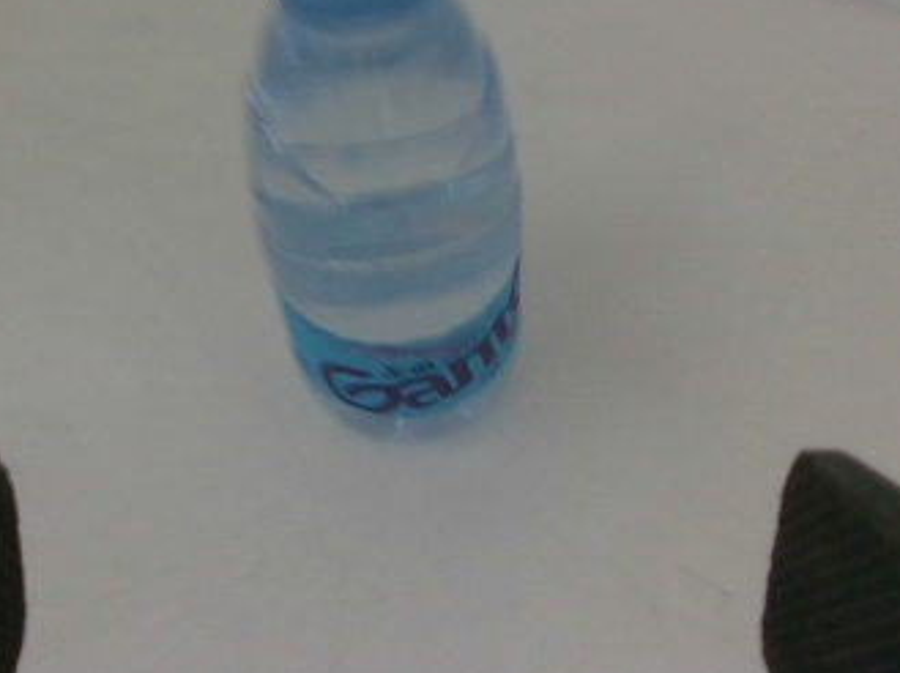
the bottle located at <387, 187> distance from fingertips	0.154 meters.
